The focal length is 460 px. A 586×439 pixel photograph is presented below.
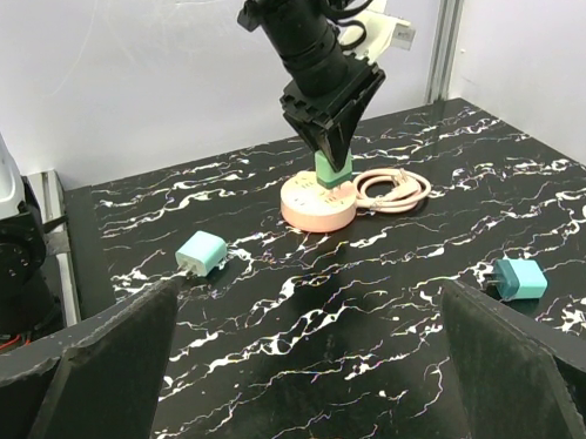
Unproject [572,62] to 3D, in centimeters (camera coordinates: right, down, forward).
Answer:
(41.9, -23.5, 67.2)

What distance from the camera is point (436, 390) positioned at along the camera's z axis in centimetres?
40.6

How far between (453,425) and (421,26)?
71.5cm

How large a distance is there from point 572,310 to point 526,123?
1.376 feet

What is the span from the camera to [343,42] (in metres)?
0.49

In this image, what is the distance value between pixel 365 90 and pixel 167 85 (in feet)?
1.19

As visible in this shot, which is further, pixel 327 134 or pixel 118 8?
pixel 118 8

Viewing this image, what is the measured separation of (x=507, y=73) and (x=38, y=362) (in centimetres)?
86.5

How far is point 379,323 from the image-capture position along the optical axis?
18.50 inches

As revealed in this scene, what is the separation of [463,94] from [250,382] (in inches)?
28.68

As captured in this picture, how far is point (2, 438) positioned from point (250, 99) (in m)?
0.76

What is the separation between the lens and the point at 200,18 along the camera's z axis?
68.4cm

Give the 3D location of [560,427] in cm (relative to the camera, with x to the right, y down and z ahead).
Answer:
(4.5, 3.5, 7.4)

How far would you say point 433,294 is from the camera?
1.638ft

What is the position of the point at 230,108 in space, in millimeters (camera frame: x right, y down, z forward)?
(-104, -186, 784)

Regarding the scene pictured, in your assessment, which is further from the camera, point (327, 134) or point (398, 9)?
point (398, 9)

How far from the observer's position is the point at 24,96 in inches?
25.58

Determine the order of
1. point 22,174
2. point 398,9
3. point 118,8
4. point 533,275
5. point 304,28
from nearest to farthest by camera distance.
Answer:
point 304,28
point 533,275
point 118,8
point 22,174
point 398,9

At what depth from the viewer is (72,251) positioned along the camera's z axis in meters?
0.58

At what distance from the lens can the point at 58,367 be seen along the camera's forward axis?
84 millimetres

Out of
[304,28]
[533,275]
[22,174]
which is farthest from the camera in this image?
[22,174]

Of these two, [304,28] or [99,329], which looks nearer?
[99,329]

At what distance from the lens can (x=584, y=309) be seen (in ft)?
1.56
